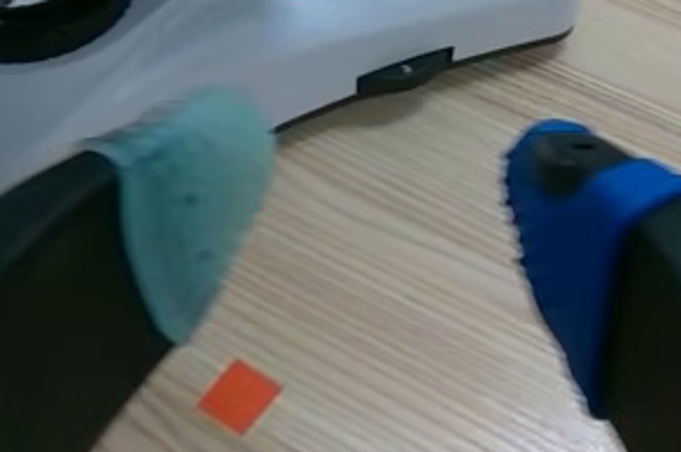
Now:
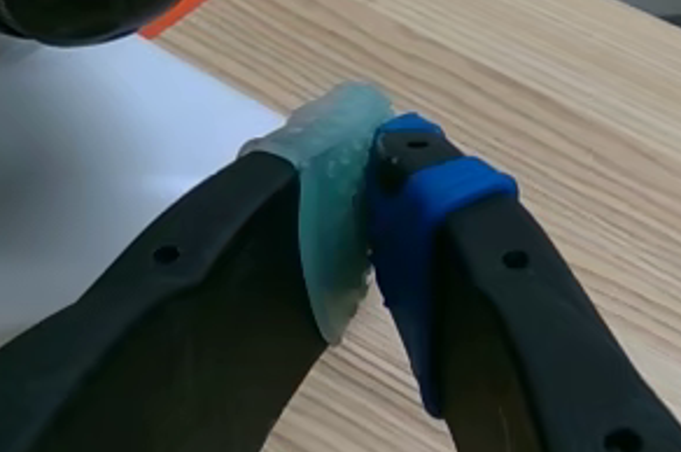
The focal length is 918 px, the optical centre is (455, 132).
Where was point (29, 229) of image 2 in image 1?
out of view
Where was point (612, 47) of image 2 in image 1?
out of view
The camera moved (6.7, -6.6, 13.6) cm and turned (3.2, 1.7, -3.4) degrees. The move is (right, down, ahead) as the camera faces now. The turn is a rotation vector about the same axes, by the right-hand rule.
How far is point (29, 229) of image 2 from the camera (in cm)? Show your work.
Match in image 1: out of view, so can't triangulate
Estimated depth ≈ 21.3 cm
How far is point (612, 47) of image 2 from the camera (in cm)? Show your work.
Match in image 1: out of view, so can't triangulate
Estimated depth ≈ 37.9 cm
